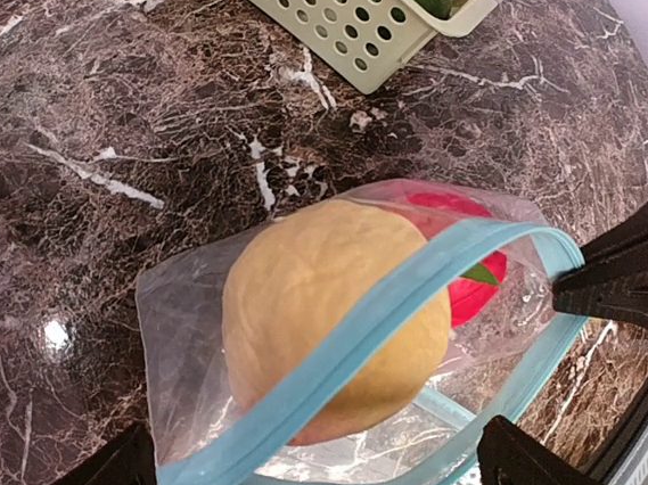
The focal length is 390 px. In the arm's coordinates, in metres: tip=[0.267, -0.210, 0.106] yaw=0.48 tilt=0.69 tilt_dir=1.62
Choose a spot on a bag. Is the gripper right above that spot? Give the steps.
Bag: pixel (222, 455)
Going straight down, the gripper lands at: (310, 439)
Gap right in the picture ~ -0.027 m
Gap up in the picture ~ 0.005 m, after correcting for the viewing angle (in raw pixels, the point is below the landing spot)
Picture right, in the arm's axes = (cos(yaw), sin(yaw)) = (cos(0.48), sin(0.48)) = (0.887, 0.462)
Picture up, in the arm's axes = (-sin(yaw), cos(yaw)) = (-0.462, 0.887)
Move = gap right * picture right + gap up * picture up = -0.027 * (0.887, 0.462) + 0.005 * (-0.462, 0.887) = (-0.026, -0.008) m
Goal = tip + move = (0.267, -0.210) + (-0.026, -0.008) = (0.241, -0.218) m
Length of the move = sqrt((-0.026)**2 + (-0.008)**2) = 0.027 m
Lined up (within 0.02 m)? 0.027 >= 0.02, so no
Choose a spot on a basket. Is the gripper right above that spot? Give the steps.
Basket: pixel (363, 34)
Going straight down, the gripper lands at: (310, 439)
Gap right in the picture ~ 0.044 m
Gap up in the picture ~ 0.176 m
Picture right, in the arm's axes = (cos(yaw), sin(yaw)) = (cos(0.48), sin(0.48)) = (0.887, 0.462)
Picture up, in the arm's axes = (-sin(yaw), cos(yaw)) = (-0.462, 0.887)
Move = gap right * picture right + gap up * picture up = 0.044 * (0.887, 0.462) + 0.176 * (-0.462, 0.887) = (-0.042, 0.176) m
Goal = tip + move = (0.267, -0.210) + (-0.042, 0.176) = (0.225, -0.034) m
Length of the move = sqrt((-0.042)**2 + 0.176**2) = 0.181 m
Lined up (within 0.02 m)? 0.181 >= 0.02, so no
